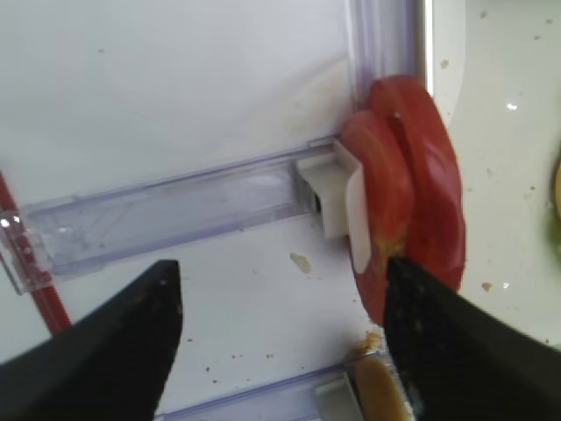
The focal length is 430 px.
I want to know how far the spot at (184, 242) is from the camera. 8.2 inches
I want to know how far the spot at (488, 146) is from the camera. 8.4 inches
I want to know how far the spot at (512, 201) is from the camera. 8.9 inches
